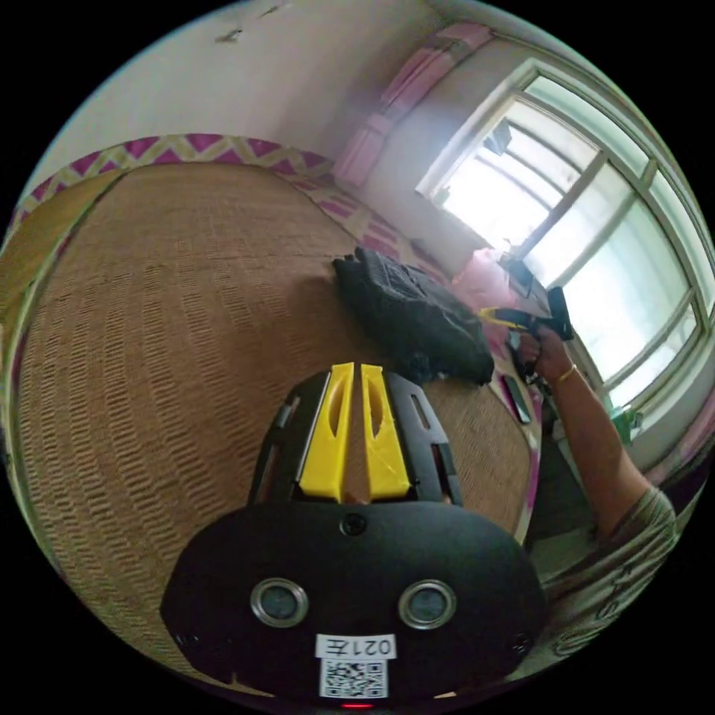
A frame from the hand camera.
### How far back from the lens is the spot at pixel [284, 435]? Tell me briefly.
Somewhere near 7.7 centimetres.

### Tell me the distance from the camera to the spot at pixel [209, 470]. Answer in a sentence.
It's roughly 15.1 centimetres from the lens.

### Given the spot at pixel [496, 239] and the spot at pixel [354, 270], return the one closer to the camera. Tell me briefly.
the spot at pixel [354, 270]

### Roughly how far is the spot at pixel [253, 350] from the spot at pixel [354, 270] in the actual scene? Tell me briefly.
~26.9 centimetres

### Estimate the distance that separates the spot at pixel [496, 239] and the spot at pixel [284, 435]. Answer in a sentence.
The distance is about 129.2 centimetres.

